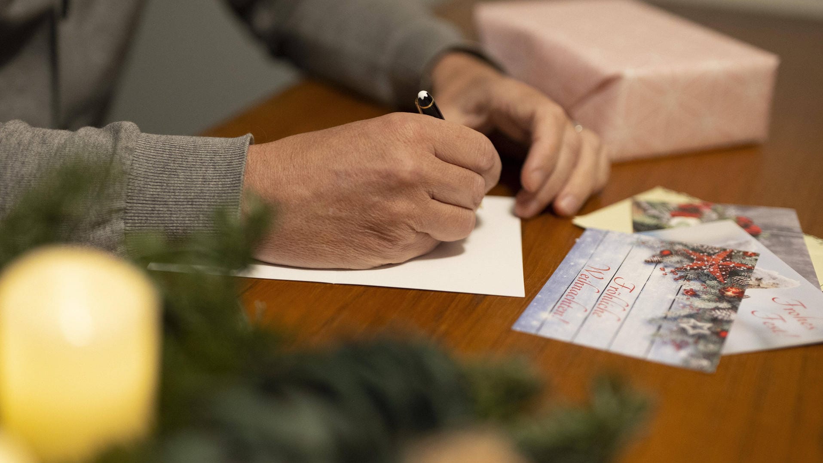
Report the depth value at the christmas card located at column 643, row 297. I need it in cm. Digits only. 43.3
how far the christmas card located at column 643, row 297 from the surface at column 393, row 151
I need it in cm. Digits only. 14.8
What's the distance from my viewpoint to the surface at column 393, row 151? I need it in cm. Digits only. 43.9
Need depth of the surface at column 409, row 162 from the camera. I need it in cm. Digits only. 43.8
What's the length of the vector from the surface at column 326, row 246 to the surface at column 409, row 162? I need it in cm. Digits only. 6.3
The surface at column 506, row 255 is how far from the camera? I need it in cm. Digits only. 47.8
